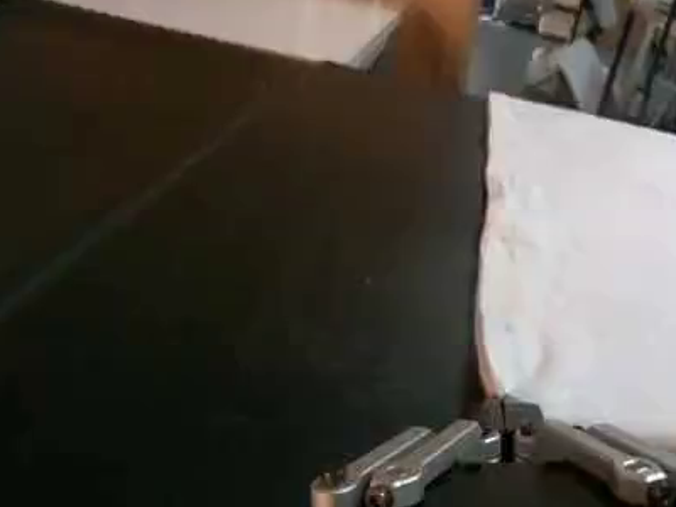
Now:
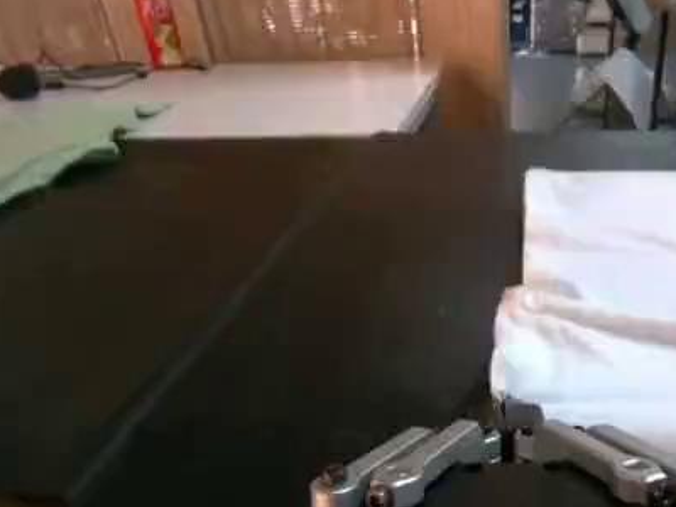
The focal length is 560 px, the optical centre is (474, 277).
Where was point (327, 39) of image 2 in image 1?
out of view
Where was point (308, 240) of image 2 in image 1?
[219, 163]
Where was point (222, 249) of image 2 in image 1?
[109, 150]
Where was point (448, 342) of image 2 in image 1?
[366, 314]
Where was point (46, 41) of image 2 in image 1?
out of view
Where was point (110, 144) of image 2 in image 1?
out of view
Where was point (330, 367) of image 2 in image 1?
[218, 321]
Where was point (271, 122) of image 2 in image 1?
[200, 18]
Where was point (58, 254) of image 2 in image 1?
out of view
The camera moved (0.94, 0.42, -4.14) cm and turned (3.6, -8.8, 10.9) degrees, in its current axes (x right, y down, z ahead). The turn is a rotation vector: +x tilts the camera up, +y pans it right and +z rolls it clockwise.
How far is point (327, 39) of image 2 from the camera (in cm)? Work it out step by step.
Same point in image 1: out of view, so can't triangulate
Depth ≈ 126.3 cm
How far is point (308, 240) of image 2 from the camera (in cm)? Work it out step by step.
Same point in image 1: (219, 163)
Lens distortion: small
Corrected for the turn = (219, 163) rotated by (-3.6, 8.8, -10.9) degrees = (306, 243)
Shift in y = 243 − 240 = 3 px, too small to triangulate
Depth ≈ 43.1 cm
